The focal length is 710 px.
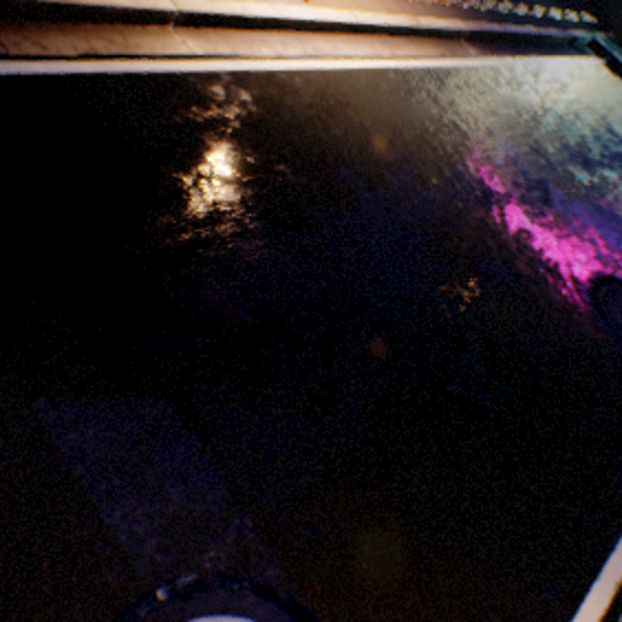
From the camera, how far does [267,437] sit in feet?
13.6

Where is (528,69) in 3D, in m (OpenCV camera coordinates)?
(3.65, -4.06, 11.08)

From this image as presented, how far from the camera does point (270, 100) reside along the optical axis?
6457 millimetres

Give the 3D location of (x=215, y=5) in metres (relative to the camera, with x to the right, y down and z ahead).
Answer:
(-0.91, -2.99, 6.66)

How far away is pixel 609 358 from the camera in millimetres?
6470

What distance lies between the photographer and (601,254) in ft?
25.7

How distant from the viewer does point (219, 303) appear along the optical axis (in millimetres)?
4590

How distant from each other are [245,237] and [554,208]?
4.50 meters

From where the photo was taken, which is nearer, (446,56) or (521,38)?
(446,56)

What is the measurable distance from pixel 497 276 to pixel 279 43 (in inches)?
132

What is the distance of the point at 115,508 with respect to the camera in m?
3.50

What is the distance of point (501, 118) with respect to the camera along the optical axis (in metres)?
9.06

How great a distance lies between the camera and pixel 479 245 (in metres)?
6.63

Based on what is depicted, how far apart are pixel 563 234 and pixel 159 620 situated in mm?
6030

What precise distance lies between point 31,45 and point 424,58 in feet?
17.8

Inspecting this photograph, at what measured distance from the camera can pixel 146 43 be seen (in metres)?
6.04

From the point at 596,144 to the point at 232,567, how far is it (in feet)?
29.9

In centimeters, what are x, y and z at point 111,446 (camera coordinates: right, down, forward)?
(-95, 63, 367)

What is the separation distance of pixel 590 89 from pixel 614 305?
6.70 meters
